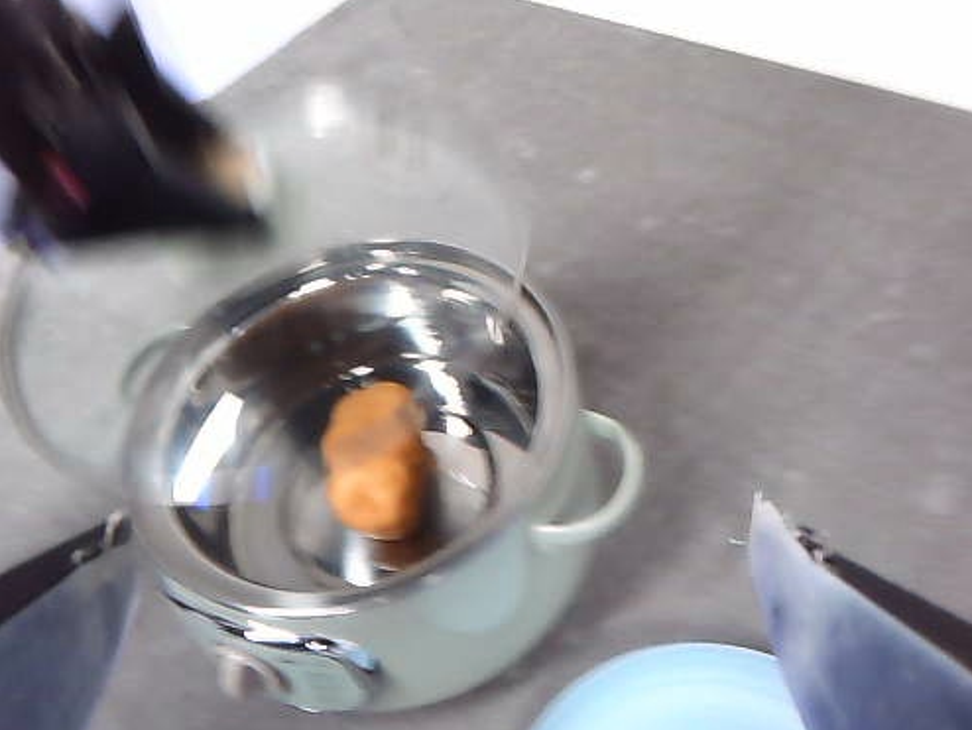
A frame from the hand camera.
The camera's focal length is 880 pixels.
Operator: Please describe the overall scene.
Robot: A pale green pot with a shiny metallic interior stands on a grey surface, with a lumpy orange-brown item inside it. A blurred dark gripper is at the upper left beside a transparent lid, and part of a light blue round object is visible at the bottom. The jaws of another gripper enter from the lower left and lower right edges.
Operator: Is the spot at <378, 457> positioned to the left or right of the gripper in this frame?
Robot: Left
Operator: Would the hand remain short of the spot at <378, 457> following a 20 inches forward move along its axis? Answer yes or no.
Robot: No
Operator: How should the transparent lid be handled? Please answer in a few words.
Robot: Grip it securely and lower it gently.
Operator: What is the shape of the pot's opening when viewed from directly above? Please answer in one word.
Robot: Round
